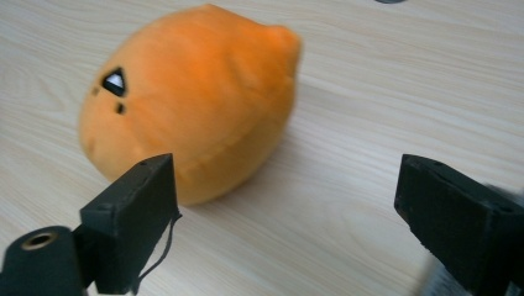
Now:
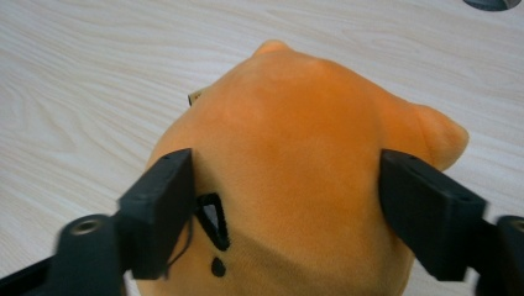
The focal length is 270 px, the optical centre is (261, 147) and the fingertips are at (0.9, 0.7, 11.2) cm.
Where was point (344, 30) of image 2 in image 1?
[279, 19]
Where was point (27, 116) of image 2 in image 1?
[29, 88]
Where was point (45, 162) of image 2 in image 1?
[39, 118]
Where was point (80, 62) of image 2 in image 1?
[75, 49]
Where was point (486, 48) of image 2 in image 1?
[383, 28]
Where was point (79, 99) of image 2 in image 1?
[71, 74]
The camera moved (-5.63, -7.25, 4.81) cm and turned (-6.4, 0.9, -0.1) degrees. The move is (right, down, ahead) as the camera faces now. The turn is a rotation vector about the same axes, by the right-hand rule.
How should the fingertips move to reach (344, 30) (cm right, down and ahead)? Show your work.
In image 1: (279, 19)
Lens distortion: small
With the camera's turn undone = (279, 19) rotated by (6.4, -0.9, 0.1) degrees = (276, -20)
Shift in x = 276 - 344 = -68 px
Pixels from centre = 276 - 261 = 15 px
Depth = (focal length * move right - pixels from centre * move ahead) / shift = (270 * (-5.63) - 15 * 4.81) / (-68) = (-1520.1 - 72.15) / (-68) = -1592.25 / (-68) = 23.4 cm
Right of the camera: about 7.2 cm
Down from the camera: about -10.3 cm
Offset = (right, down, depth) - fingertips = (7.2, -10.3, 23.4) - (0.9, 0.7, 11.2) = (6.3, -11.0, 12.2) cm
Is that point where the fingertips would close? no
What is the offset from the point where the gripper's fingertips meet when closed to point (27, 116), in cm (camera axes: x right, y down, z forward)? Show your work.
In image 1: (29, 88)
Lens distortion: small
With the camera's turn undone = (29, 88) rotated by (6.4, -0.9, 0.1) degrees = (14, 54)
Shift in y = 54 - 116 = -62 px
Pixels from centre = 54 - 147 = -93 px
Depth = (focal length * move down - pixels from centre * move ahead) / shift = (270 * (-7.25) - (-93) * 4.81) / (-62) = (-1957.5 - (-447.33)) / (-62) = -1510.17 / (-62) = 24.4 cm
Right of the camera: about -21.4 cm
Down from the camera: about -2.9 cm
Offset = (right, down, depth) - fingertips = (-21.4, -2.9, 24.4) - (0.9, 0.7, 11.2) = (-22.3, -3.6, 13.2) cm
Is that point where the fingertips would close? no
